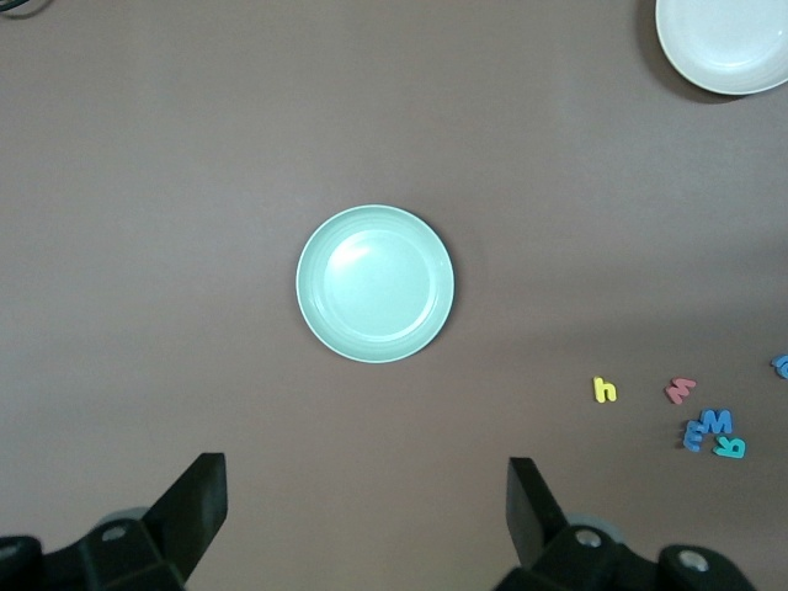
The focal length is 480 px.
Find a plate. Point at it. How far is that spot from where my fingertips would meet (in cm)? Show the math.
Where the fingertips would meet: pixel (367, 481), depth: about 16.4 cm
Plate: pixel (376, 276), depth: about 62.0 cm
Forward = object depth - fingertip depth = 62.0 - 16.4 = 45.6 cm
Right of the fingertips: about -1.8 cm
Down from the fingertips: about -9.4 cm
Distance = sqrt(forward^2 + right^2 + down^2) = sqrt(45.6^2 + (-1.8)^2 + (-9.4)^2) = 46.6 cm
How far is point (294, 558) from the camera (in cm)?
68.2
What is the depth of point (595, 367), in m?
0.620
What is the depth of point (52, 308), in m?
0.661
